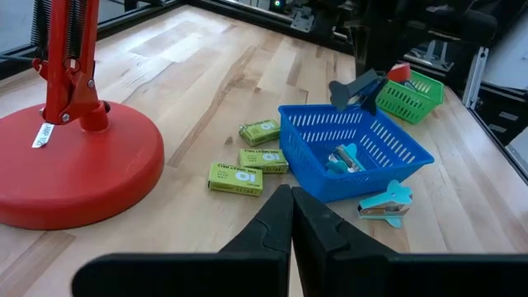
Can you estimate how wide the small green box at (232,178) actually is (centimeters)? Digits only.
3.0
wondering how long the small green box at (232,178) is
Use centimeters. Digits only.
6.0
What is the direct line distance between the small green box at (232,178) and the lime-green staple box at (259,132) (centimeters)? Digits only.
9.1
